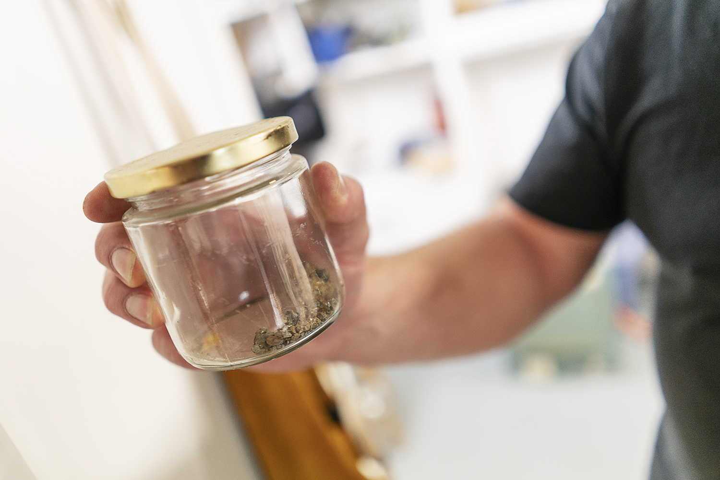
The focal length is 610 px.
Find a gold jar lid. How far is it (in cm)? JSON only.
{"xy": [201, 157], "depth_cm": 21.8}
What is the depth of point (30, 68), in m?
0.270
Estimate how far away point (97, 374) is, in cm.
27.7
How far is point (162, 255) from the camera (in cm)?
24.5
